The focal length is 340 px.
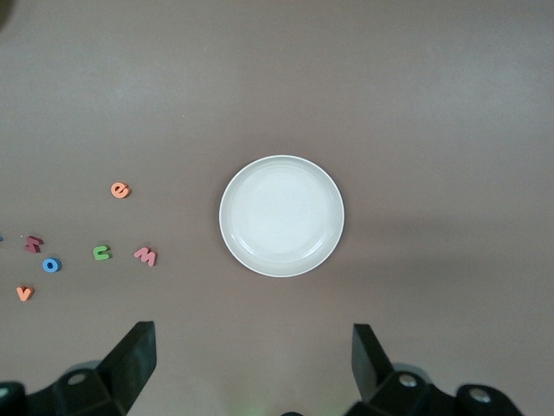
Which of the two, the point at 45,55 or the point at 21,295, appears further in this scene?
the point at 21,295

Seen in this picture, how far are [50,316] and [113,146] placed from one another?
32.9 centimetres

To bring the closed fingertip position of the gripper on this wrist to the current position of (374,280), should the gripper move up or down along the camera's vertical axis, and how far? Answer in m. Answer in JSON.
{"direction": "down", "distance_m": 0.064}

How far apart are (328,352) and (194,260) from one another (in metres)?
0.29

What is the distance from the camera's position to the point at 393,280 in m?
0.58

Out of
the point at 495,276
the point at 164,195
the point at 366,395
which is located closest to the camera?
the point at 366,395

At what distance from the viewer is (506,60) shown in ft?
1.69

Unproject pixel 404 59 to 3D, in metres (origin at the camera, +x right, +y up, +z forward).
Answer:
(0.193, 0.231, 0.512)

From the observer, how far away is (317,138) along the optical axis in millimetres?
534

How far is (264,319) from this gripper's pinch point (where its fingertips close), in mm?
454

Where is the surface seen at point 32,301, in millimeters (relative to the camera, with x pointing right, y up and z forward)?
(-435, -162, 584)

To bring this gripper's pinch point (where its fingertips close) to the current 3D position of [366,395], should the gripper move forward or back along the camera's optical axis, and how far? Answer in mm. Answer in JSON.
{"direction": "back", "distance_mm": 39}

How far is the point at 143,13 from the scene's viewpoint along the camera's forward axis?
496mm

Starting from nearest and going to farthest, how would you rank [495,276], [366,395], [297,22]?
[366,395] → [297,22] → [495,276]

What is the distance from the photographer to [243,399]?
2.068 feet

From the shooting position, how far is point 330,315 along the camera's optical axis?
0.60 metres

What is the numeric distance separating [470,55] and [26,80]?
0.69m

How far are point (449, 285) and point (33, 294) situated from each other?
732 millimetres

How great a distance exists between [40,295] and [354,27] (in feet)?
2.25

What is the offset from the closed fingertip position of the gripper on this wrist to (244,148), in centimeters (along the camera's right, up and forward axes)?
(-4.4, 15.7, 37.2)

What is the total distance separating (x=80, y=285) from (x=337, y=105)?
530mm

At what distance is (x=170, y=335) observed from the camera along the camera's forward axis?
602 millimetres

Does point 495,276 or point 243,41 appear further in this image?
point 495,276

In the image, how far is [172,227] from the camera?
56.1 cm

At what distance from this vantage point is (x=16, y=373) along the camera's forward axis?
0.61 metres

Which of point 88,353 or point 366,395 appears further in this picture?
point 88,353

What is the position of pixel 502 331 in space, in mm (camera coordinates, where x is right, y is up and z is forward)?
(408, -223, 606)
